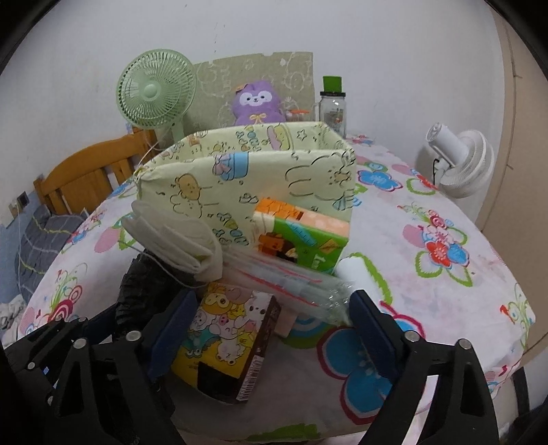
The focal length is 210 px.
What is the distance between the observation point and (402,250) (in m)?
0.20

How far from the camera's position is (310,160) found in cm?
14.9

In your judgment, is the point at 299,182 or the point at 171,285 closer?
the point at 171,285

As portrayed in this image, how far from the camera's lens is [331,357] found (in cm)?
12.6

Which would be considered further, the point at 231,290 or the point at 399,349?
the point at 231,290

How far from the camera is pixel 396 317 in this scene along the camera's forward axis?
0.14 meters

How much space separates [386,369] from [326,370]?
68 millimetres

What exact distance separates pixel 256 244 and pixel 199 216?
0.200 feet

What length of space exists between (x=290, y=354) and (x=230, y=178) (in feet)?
0.46

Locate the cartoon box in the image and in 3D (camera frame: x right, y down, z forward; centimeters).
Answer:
[226, 339], at (-2.8, 6.3, 11.5)

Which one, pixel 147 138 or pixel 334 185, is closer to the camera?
pixel 334 185

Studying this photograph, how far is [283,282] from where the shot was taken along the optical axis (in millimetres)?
137

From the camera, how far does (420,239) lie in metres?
0.20

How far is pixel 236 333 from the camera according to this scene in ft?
0.38

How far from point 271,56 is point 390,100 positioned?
44.8 cm

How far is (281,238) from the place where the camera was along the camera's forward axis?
0.519ft

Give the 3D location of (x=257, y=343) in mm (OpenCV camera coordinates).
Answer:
(-9, 64, 113)

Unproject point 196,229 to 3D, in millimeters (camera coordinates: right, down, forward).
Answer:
(-49, -3, 130)
